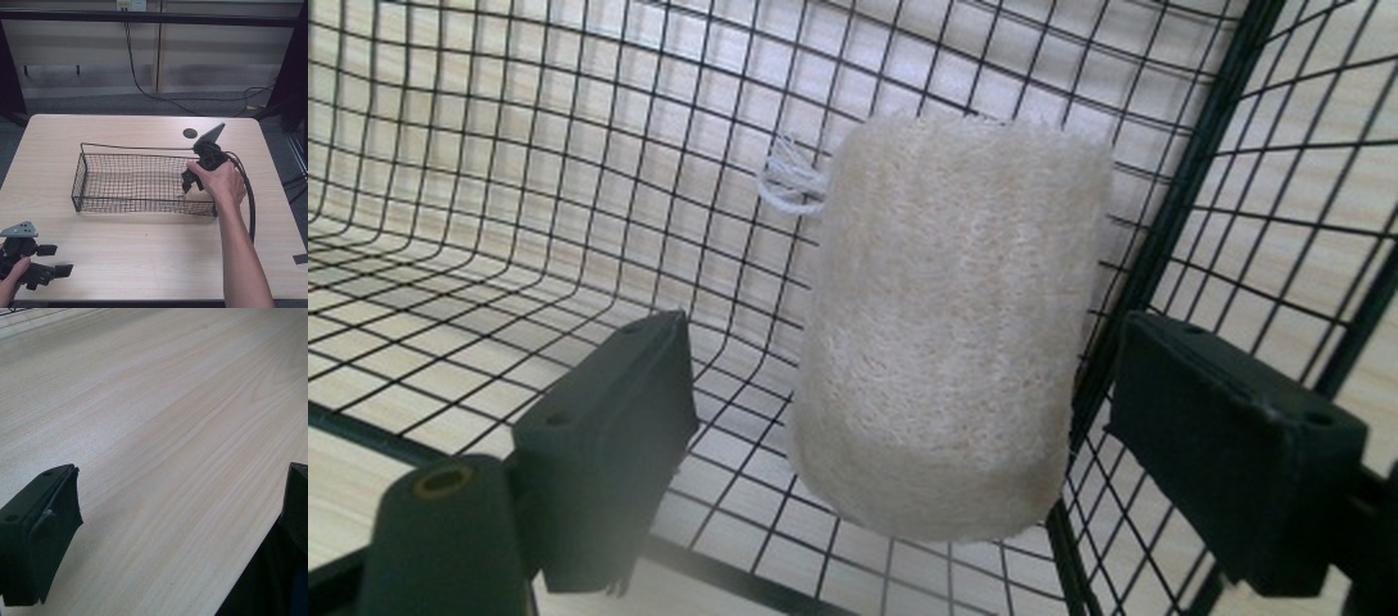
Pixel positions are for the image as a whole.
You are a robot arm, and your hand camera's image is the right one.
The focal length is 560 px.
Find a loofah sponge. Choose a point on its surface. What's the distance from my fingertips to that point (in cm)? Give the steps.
Where the fingertips would meet: at (895, 350), depth ≈ 11.2 cm
Loofah sponge: at (948, 320), depth ≈ 10.0 cm
Ahead = object depth - fingertip depth = 10.0 - 11.2 = -1.2 cm
Right of the fingertips ≈ 0.9 cm
Down from the fingertips ≈ -0.6 cm
Total distance = √(ahead² + right² + down²) = √((-1.2)² + 0.9² + (-0.6)²) = 1.6 cm
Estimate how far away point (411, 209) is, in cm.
19.2
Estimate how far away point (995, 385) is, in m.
0.10
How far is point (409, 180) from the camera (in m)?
0.19
